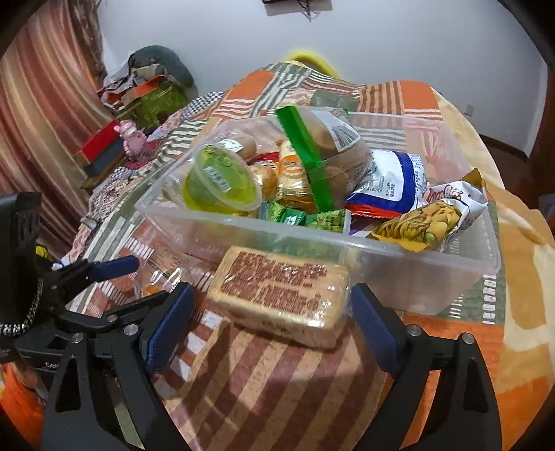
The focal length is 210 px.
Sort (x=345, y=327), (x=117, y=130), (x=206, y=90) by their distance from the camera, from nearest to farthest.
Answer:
(x=345, y=327)
(x=117, y=130)
(x=206, y=90)

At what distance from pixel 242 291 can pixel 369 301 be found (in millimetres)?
62

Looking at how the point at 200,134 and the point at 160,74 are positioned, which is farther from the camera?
the point at 160,74

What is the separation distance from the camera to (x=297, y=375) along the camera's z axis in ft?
0.36

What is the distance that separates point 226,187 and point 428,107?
0.54 m

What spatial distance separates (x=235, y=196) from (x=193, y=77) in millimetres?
1773

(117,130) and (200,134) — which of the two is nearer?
(200,134)

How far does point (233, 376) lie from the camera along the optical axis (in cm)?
11.6

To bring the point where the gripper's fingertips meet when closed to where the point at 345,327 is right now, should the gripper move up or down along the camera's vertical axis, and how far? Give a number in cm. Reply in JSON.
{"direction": "down", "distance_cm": 2.8}

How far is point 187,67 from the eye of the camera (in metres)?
1.23

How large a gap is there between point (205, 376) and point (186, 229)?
0.350ft

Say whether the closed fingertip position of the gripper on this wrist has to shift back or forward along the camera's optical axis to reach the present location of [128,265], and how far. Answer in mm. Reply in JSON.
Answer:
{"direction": "forward", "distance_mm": 53}

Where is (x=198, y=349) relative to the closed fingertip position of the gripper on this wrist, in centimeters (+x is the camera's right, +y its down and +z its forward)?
(-5.5, 5.1, 0.5)

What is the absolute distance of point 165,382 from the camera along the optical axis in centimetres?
12.0

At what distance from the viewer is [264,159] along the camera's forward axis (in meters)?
0.22

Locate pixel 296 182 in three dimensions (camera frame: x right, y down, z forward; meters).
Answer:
(0.019, -0.037, 0.161)

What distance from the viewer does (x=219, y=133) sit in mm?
231

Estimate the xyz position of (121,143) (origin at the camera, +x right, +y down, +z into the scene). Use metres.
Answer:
(-0.774, -0.451, 0.845)

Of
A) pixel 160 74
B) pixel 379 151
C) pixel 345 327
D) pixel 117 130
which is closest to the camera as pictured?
pixel 345 327

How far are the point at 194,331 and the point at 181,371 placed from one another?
1.37 inches

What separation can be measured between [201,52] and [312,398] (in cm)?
183.0

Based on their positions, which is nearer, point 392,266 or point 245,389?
point 392,266

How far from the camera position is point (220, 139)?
0.23 m

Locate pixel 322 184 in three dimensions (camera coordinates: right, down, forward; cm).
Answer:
(3.3, -3.0, 13.3)

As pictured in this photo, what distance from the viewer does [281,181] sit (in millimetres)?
167

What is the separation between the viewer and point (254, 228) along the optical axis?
10.7 centimetres

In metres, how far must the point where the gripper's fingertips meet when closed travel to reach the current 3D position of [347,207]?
0.07
